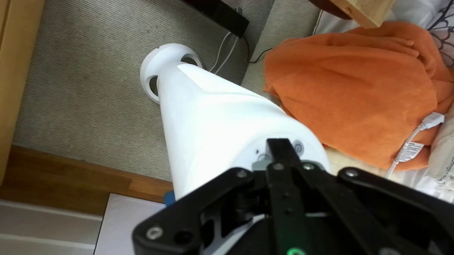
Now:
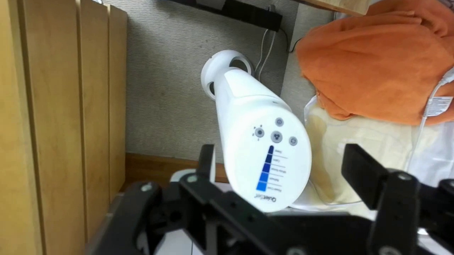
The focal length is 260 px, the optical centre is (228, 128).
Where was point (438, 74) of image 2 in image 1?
[419, 118]
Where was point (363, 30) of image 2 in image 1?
[355, 51]
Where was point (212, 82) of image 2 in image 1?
[155, 76]
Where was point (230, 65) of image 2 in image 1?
[182, 60]
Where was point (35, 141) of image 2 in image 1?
out of view
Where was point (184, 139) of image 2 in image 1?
[104, 140]
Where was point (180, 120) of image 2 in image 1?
[103, 115]
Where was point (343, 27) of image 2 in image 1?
[330, 42]
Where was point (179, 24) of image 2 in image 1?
out of view
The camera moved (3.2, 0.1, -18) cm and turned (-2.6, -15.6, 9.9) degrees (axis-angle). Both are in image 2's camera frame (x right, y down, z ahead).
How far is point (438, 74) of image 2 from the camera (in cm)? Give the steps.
Same point in image 1: (419, 118)
Lens distortion: small
With the camera's turn undone = (419, 118) rotated by (2.6, 15.6, -9.9) degrees = (553, 51)
Parallax in x = 553 - 438 = 115 px
Pixels from centre = 553 - 228 = 325 px
Depth = (focal length * move right - pixels from centre * move ahead) / parallax = (260 * 3.2 - 325 * (-18)) / 115 = (832 - (-5850)) / 115 = 6682 / 115 = 58.1 cm
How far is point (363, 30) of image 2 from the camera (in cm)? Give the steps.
Same point in image 1: (355, 51)
Lens distortion: small
With the camera's turn undone = (355, 51) rotated by (2.6, 15.6, -9.9) degrees = (441, -11)
Parallax in x = 441 - 363 = 78 px
Pixels from centre = 441 - 228 = 213 px
Depth = (focal length * move right - pixels from centre * move ahead) / parallax = (260 * 3.2 - 213 * (-18)) / 78 = (832 - (-3834)) / 78 = 4666 / 78 = 59.8 cm
